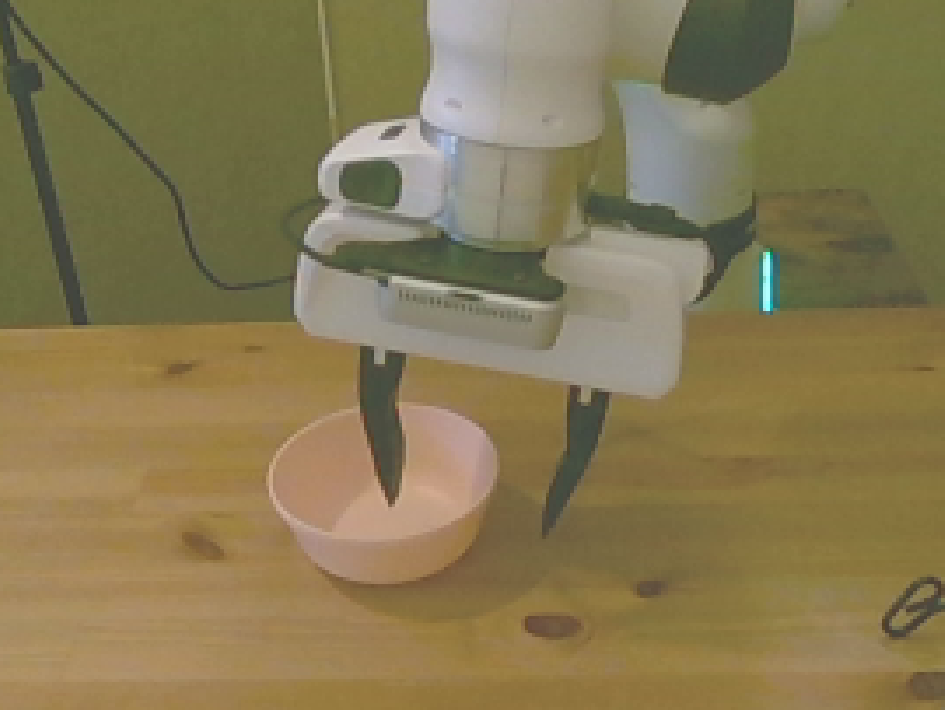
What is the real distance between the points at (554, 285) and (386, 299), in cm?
8.6
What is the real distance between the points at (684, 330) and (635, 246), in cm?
4.7
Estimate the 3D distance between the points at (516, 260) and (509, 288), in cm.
2.4
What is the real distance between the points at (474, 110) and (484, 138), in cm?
1.3
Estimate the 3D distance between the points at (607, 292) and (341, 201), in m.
0.134
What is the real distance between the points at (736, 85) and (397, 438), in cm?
25.0
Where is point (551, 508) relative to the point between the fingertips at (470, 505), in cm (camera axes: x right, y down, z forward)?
4.3, 0.0, -2.4
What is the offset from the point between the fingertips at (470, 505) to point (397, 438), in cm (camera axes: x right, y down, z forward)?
-3.9, -3.7, -2.2
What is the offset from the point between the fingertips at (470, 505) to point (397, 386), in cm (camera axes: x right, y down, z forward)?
-3.8, -6.4, -3.7
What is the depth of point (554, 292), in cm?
67.3
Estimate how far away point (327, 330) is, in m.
0.709
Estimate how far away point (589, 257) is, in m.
0.658
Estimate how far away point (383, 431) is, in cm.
73.7
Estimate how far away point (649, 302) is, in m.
0.661
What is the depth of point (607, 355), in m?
0.679
